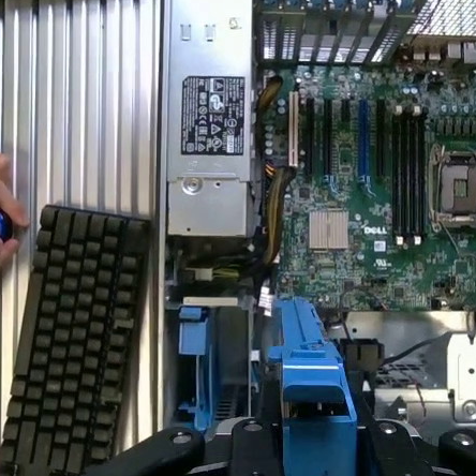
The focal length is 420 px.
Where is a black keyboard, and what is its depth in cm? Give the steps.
Pixel: (74, 339)
Edge pixels: (19, 342), (128, 360)
Size in pixels = sqrt((128 - 19)^2 + (360 - 342)^2) = 110 px
Actual size: about 12.3 cm
Distance from the camera = focal length * actual size / size in pixels = 420 * 12.3 / 110 = 47.0 cm
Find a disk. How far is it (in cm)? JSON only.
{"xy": [308, 371], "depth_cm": 11.0}
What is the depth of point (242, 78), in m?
0.341
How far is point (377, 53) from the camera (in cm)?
46.4
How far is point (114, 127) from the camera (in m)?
0.501
